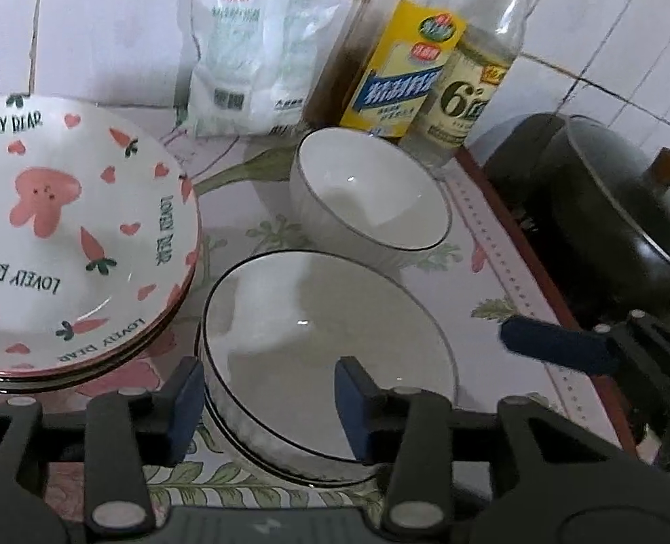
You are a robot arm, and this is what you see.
the white packet at x=252, y=43–the surface at x=547, y=61 distance (mm):
376
the surface at x=522, y=275 or the white packet at x=252, y=43 in front:
white packet at x=252, y=43
the smaller white bowl at x=368, y=199 camera distance (mm):
396
depth to the surface at x=421, y=264 (mm):
412
